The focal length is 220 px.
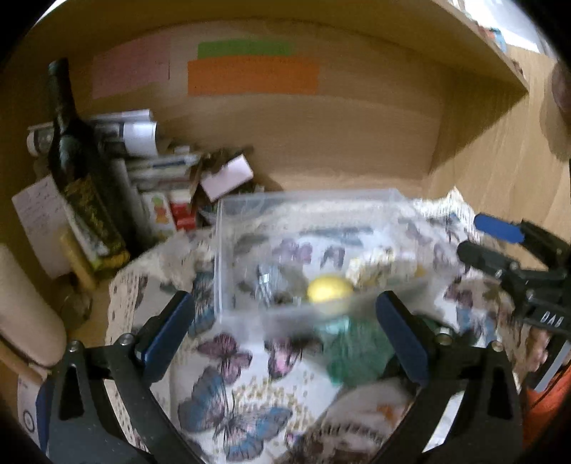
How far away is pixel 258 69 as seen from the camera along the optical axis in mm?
260

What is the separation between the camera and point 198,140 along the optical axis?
12.11 inches

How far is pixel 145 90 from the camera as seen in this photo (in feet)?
0.76

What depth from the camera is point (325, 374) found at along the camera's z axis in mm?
164

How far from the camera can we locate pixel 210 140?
0.31m

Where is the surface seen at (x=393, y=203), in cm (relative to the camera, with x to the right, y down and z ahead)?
(16.2, -4.1, 29.9)

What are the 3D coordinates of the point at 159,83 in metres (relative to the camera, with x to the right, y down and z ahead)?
(-0.189, -0.221, 0.233)

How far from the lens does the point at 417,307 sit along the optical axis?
219 millimetres

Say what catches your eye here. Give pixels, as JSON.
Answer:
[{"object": "dark bottle", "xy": [77, 171]}]

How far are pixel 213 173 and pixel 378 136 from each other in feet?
1.01

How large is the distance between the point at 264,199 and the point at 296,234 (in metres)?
0.08

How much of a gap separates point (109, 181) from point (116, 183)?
0.042 ft

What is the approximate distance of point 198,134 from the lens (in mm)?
302

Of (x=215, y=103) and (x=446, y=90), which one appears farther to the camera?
(x=446, y=90)

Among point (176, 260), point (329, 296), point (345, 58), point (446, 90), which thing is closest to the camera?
point (329, 296)

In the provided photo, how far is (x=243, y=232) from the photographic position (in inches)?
11.67

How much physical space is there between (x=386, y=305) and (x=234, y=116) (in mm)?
322

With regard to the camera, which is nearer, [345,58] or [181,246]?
[181,246]
